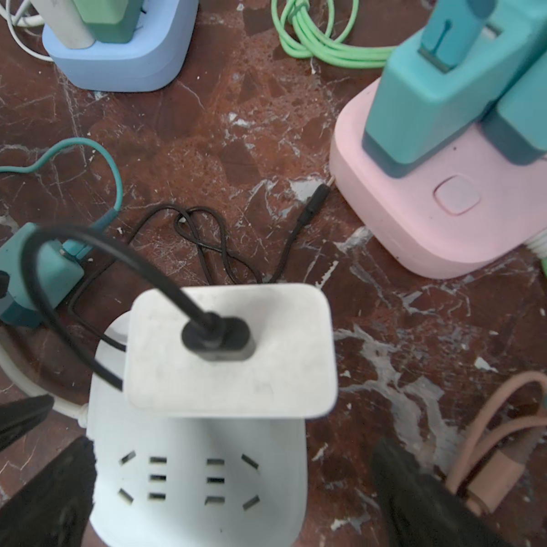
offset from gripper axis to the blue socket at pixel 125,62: left: 0.06 metres / up: 0.11 metres
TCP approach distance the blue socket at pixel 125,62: 0.17 metres
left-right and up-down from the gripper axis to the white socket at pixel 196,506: left: 0.01 metres / down: 0.05 metres
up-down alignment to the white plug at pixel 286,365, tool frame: up: 0.03 metres
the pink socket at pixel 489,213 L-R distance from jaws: right: 0.11 metres
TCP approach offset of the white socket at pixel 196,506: 0.01 metres
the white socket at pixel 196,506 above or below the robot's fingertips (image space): below
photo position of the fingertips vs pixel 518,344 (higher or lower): lower
